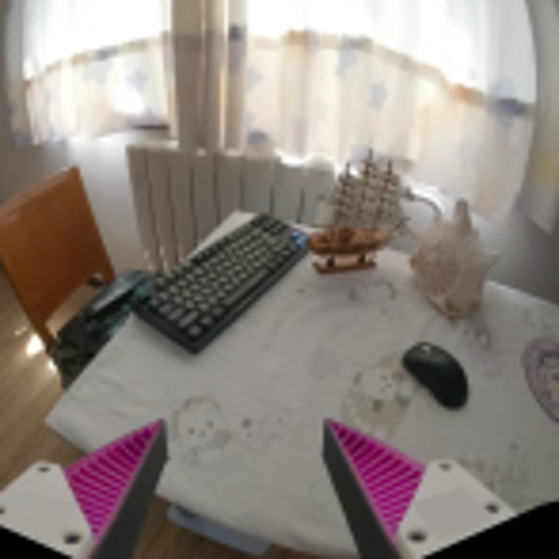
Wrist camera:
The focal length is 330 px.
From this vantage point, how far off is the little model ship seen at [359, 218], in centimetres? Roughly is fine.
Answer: 58
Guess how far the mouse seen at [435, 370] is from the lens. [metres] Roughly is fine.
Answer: 0.43
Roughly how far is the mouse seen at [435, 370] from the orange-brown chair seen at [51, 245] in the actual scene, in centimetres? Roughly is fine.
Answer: 92
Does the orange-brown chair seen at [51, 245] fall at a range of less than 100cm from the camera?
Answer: yes
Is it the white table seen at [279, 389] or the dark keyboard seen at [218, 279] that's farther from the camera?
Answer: dark keyboard
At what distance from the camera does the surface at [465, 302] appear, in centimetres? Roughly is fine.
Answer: 55
